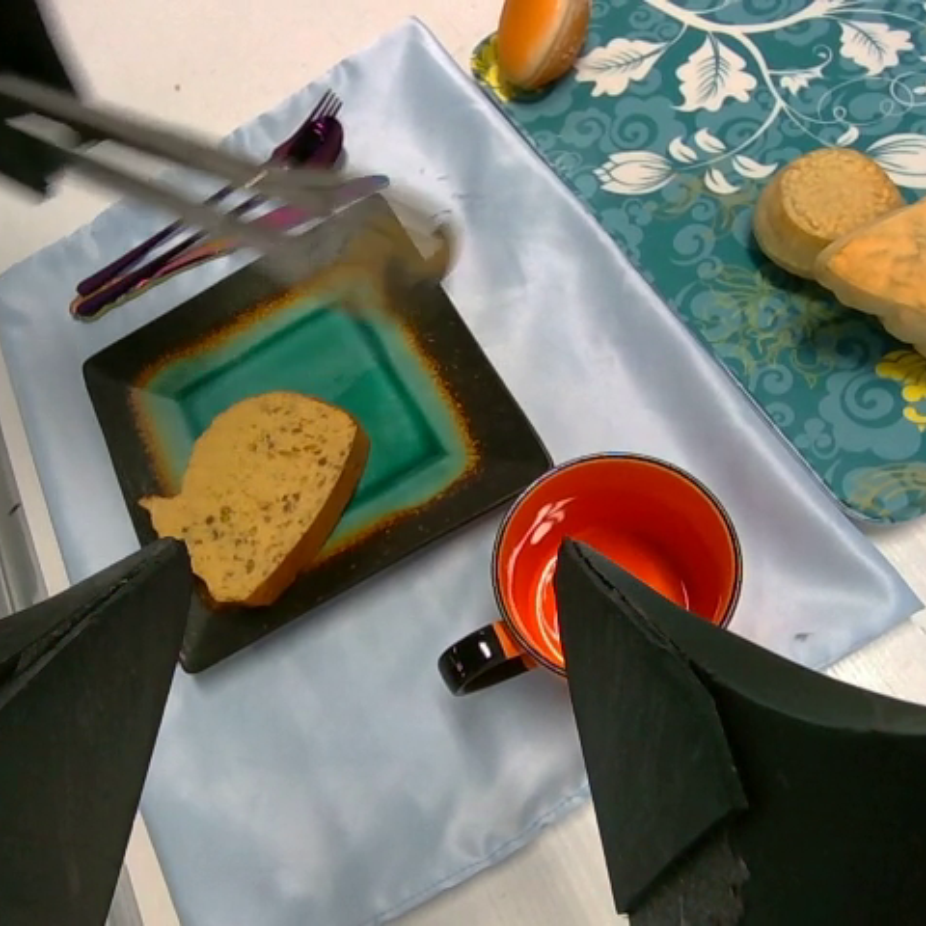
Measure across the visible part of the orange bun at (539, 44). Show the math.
Physical size ≈ 5.0 cm
Opposite edges: (498, 44), (583, 44)
Size in the image = 583 − 498 = 85 px
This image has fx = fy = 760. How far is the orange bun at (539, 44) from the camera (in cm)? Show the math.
Distance from the camera = focal length × physical size / size in the image = 760 × 5.0 / 85 = 44.7 cm
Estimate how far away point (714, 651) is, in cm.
9.1
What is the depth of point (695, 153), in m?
0.426
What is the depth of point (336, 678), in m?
0.372
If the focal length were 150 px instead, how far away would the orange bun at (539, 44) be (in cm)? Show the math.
Distance from the camera = focal length × physical size / size in the image = 150 × 5.0 / 85 = 8.8 cm
